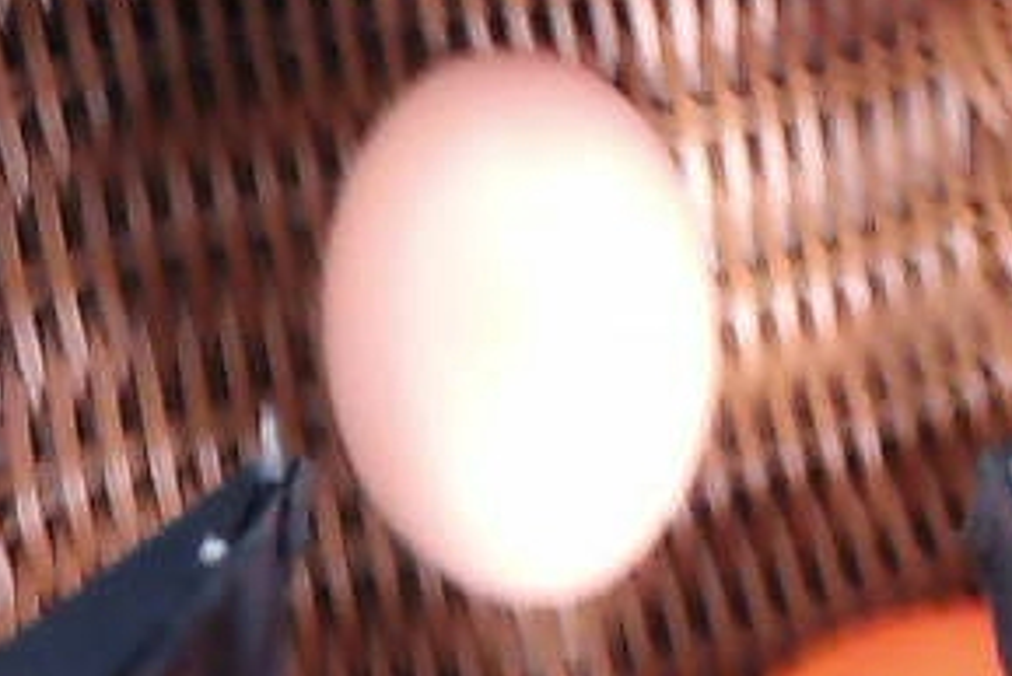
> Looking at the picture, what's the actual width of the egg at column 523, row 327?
~1.7 in.
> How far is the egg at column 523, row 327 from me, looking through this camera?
~6.4 in.
